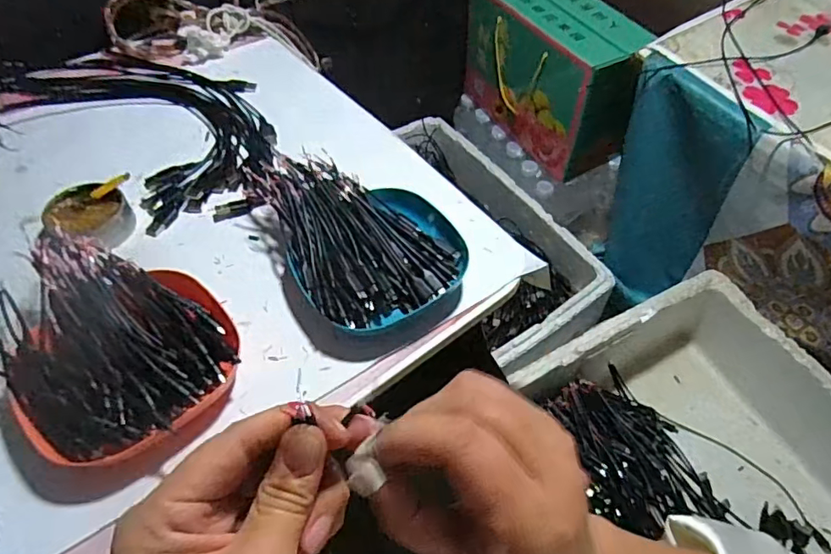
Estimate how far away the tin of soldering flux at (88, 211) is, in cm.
49.3
